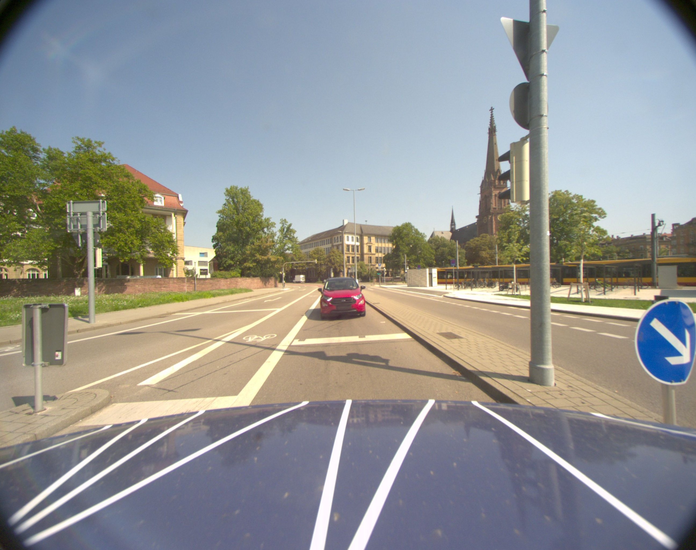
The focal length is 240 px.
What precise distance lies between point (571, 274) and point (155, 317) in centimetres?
4434

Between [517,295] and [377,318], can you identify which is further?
[517,295]

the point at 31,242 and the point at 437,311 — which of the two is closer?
the point at 437,311

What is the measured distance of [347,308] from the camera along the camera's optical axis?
9153 millimetres

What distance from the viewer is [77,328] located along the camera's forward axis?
9.70 meters

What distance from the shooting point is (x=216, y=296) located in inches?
972

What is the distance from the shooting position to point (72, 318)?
11379mm

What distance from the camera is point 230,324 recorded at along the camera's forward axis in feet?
32.9

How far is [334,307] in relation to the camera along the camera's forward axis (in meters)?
8.77

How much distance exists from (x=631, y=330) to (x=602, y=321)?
1.51m

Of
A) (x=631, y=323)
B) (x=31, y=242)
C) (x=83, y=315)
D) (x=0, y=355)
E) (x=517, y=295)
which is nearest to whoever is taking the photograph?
(x=0, y=355)

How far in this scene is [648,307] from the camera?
1228 centimetres

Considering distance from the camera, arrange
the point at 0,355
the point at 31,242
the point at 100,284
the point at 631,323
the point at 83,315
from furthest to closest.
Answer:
the point at 100,284 > the point at 31,242 > the point at 83,315 > the point at 631,323 > the point at 0,355

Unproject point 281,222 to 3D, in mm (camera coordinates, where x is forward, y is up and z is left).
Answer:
(54316, 12231, 15140)

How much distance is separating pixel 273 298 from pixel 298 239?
34669 mm

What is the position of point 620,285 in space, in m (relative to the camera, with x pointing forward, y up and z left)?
(26.40, -0.87, -29.24)

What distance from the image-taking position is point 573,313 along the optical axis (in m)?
9.62

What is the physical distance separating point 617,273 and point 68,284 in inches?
2387

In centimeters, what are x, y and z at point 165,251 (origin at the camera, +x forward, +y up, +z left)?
(4324, 460, 3250)

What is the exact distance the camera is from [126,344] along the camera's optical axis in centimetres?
728

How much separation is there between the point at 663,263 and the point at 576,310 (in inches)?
1160

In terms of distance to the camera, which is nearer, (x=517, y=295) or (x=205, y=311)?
(x=205, y=311)

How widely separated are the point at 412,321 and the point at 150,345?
792 cm
